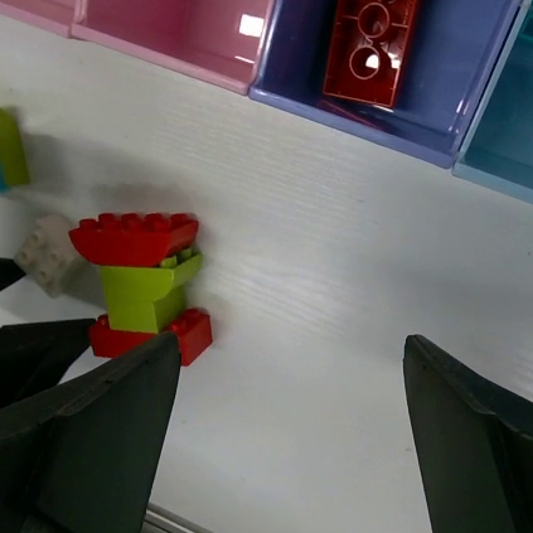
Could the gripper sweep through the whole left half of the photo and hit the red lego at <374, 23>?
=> No.
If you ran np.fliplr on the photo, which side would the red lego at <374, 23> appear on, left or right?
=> Left.
